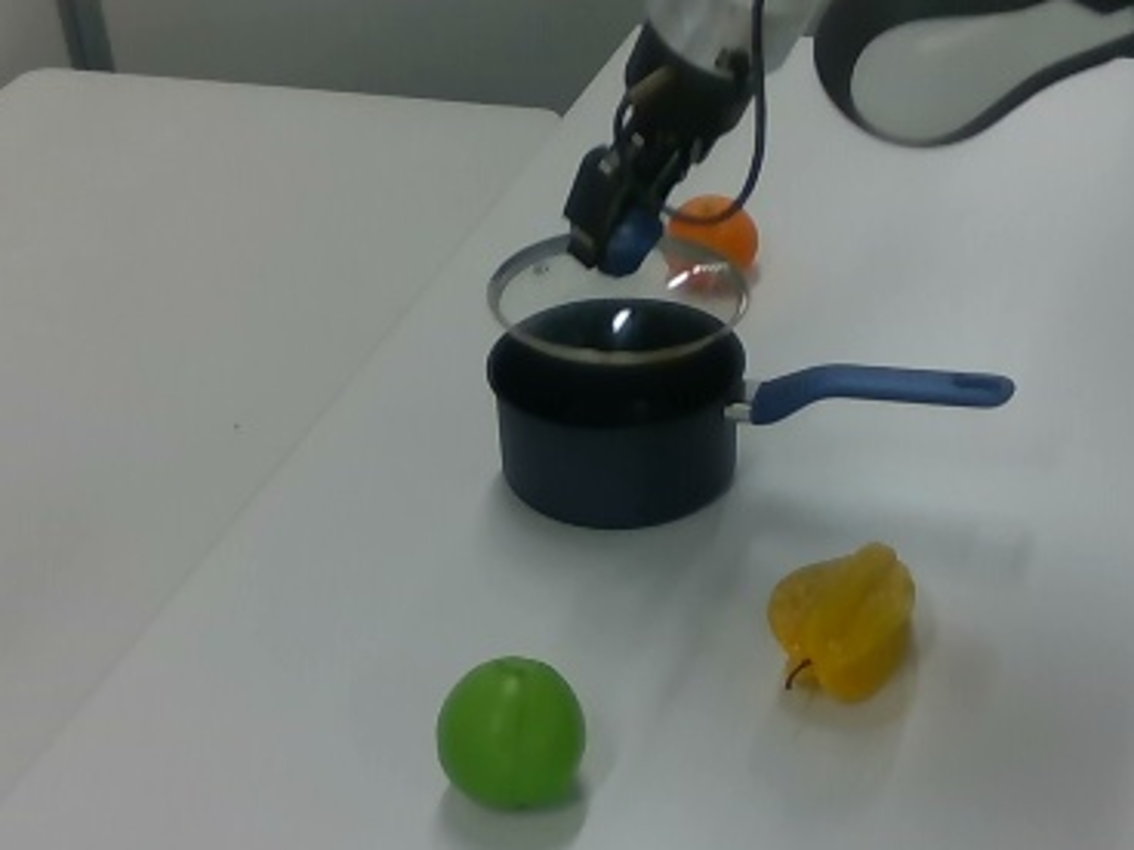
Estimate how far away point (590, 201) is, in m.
1.094
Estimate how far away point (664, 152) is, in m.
1.100
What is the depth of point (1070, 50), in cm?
88.2
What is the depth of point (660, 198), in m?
1.188
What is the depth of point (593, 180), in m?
1.081
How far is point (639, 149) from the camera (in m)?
1.081
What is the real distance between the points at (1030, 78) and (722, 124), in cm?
21.7
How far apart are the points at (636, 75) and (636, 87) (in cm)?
0.7
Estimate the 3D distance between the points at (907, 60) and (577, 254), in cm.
31.0
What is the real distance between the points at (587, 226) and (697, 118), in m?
0.096
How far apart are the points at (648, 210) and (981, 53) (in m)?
0.345
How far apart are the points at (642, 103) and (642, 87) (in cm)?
0.9
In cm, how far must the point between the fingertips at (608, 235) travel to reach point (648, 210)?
3.3
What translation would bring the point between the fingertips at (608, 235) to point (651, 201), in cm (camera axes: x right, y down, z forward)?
2.8, -2.2, 0.5
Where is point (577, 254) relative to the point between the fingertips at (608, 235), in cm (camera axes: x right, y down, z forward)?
-2.0, 1.7, -3.4
